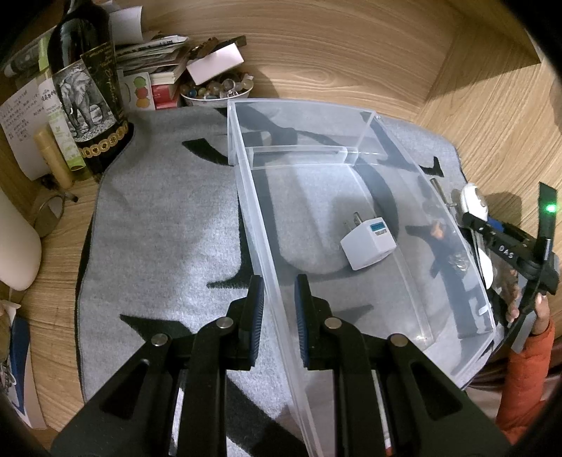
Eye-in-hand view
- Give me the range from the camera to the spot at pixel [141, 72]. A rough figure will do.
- 16 cm
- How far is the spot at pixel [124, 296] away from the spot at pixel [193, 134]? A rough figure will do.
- 20 cm
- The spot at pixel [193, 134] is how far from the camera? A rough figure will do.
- 24 cm
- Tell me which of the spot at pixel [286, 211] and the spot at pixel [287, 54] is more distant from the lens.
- the spot at pixel [287, 54]
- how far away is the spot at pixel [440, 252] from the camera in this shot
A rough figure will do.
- 15 cm
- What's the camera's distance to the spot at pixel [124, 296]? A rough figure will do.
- 13 cm
